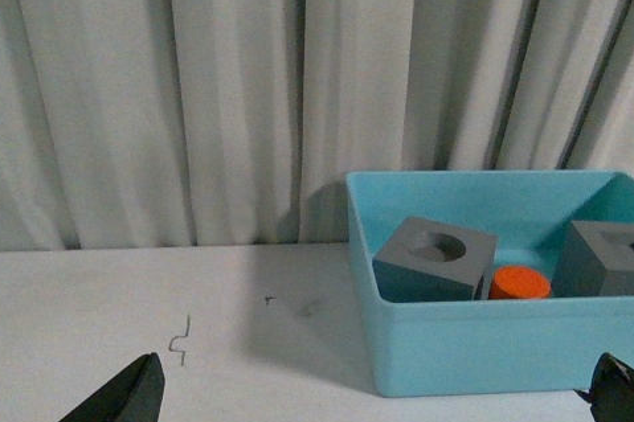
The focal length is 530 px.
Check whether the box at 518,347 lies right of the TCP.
yes

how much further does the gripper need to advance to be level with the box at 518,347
About 233 millimetres.

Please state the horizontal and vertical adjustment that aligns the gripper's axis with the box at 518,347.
144 millimetres to the right / 197 millimetres down.

